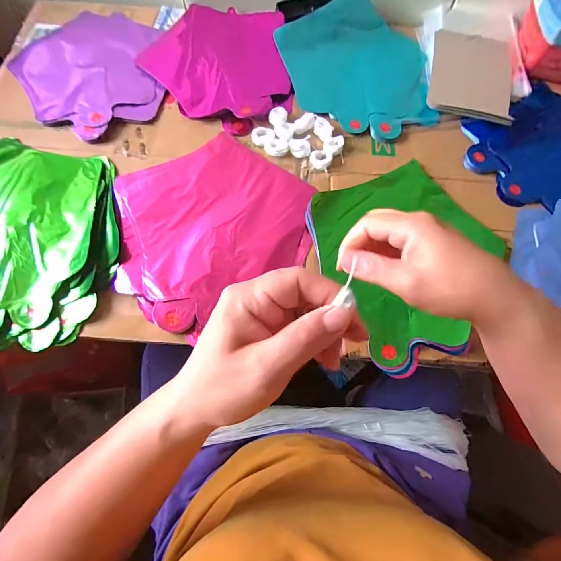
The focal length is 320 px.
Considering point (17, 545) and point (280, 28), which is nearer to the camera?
point (17, 545)

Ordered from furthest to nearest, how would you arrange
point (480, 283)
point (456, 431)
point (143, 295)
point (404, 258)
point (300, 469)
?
point (456, 431) → point (143, 295) → point (300, 469) → point (404, 258) → point (480, 283)

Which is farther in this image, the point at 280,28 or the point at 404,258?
the point at 280,28

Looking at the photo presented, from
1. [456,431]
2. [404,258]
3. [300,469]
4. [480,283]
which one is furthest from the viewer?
[456,431]

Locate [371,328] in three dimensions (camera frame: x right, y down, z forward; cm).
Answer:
(10.3, 5.5, 35.6)

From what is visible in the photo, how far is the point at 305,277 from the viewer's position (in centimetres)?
17.6

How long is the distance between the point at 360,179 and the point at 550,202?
25.2cm

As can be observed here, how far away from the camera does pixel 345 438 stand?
1.543 ft

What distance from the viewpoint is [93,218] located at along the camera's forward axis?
15.69 inches

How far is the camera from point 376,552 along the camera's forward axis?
0.190 metres

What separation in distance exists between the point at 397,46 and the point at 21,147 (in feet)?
1.933

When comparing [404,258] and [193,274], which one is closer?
[404,258]

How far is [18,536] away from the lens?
0.703 feet

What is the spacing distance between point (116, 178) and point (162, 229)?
4.22 inches

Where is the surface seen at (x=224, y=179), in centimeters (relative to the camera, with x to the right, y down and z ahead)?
(-7.5, -13.4, 42.5)

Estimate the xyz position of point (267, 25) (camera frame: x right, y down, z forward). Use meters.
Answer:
(-0.021, -0.418, 0.530)

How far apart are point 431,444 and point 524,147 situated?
459 mm

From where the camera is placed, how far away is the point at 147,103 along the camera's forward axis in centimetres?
48.1

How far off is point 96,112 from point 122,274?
26.5cm

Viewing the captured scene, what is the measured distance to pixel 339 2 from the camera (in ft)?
1.748

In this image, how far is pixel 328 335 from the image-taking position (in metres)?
0.169

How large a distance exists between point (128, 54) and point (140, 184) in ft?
0.883

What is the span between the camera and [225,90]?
19.27 inches
